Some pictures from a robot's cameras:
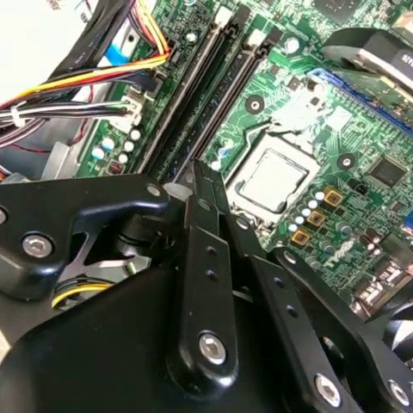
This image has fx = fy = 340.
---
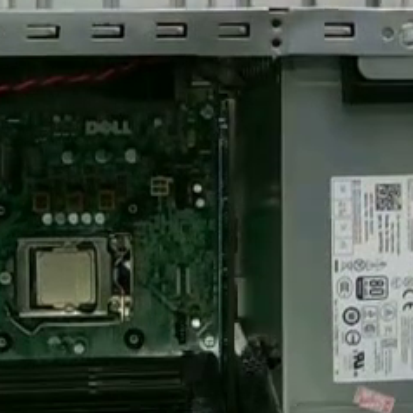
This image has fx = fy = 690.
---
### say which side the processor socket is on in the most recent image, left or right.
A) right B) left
B) left

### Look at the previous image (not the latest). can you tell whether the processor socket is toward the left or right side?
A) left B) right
B) right

